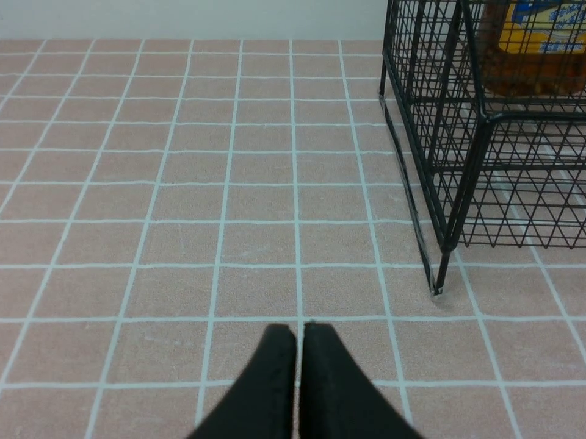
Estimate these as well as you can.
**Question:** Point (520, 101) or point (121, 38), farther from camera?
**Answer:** Point (121, 38) is more distant.

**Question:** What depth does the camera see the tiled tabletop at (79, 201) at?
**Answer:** That's 372 mm.

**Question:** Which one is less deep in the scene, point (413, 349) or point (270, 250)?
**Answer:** Point (413, 349), it seems.

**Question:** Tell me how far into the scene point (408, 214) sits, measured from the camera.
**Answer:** Roughly 377 mm.

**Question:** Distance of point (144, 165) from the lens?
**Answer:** 406 mm from the camera.

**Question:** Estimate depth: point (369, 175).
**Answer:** Looks like 409 mm.

